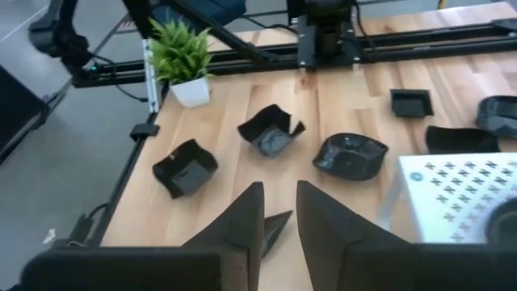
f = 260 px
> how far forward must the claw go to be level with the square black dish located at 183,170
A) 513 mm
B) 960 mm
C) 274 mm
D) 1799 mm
C) 274 mm
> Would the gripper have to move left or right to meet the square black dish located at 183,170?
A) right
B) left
B) left
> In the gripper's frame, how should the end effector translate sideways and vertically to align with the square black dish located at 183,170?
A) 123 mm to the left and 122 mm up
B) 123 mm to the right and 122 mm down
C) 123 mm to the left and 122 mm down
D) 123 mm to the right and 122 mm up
C) 123 mm to the left and 122 mm down
